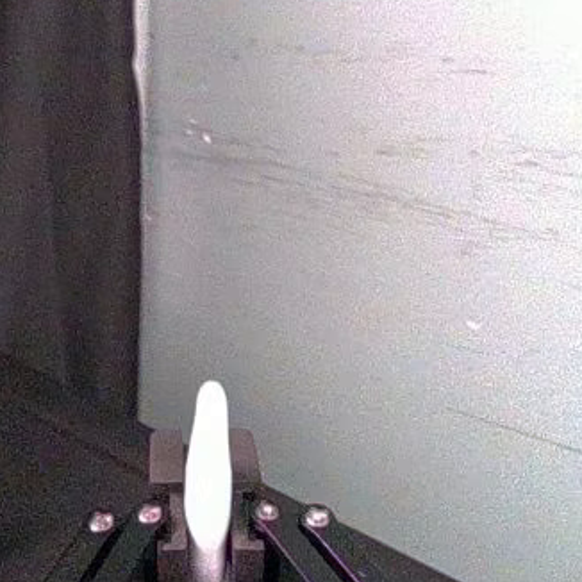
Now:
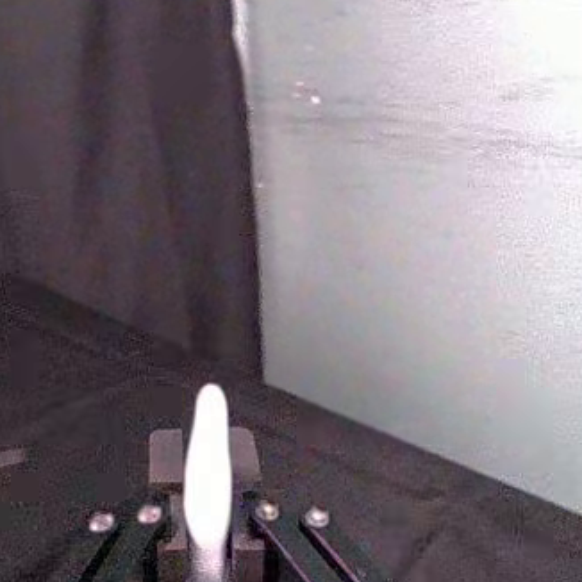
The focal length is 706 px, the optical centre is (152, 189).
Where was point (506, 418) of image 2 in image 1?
[363, 463]
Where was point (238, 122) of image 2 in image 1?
[130, 153]
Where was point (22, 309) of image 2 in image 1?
out of view
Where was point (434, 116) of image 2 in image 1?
[316, 165]
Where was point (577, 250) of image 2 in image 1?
[436, 303]
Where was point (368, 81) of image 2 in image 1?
[257, 125]
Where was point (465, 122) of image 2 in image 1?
[343, 173]
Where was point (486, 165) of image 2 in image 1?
[360, 215]
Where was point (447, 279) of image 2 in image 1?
[318, 324]
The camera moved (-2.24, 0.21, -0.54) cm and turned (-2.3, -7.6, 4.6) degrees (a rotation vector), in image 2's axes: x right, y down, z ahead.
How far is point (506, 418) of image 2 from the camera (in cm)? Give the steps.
In image 1: (363, 463)
Lens distortion: small
With the camera's turn undone = (363, 463) rotated by (2.3, 7.6, -4.6) degrees = (487, 422)
Parallax in x = 487 - 506 = -19 px
Pixels from centre = 487 - 152 = 335 px
Depth = (focal length * move right - pixels from centre * move ahead) / parallax = (706 * (-2.24) - 335 * (-0.54)) / (-19) = (-1581.44 - (-180.9)) / (-19) = -1400.54 / (-19) = 73.7 cm
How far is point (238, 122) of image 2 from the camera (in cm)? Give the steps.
In image 1: (130, 153)
Lens distortion: small
With the camera's turn undone = (130, 153) rotated by (2.3, 7.6, -4.6) degrees = (220, 122)
Parallax in x = 220 - 238 = -18 px
Pixels from centre = 220 - 152 = 68 px
Depth = (focal length * move right - pixels from centre * move ahead) / parallax = (706 * (-2.24) - 68 * (-0.54)) / (-18) = (-1581.44 - (-36.72)) / (-18) = -1544.72 / (-18) = 85.8 cm
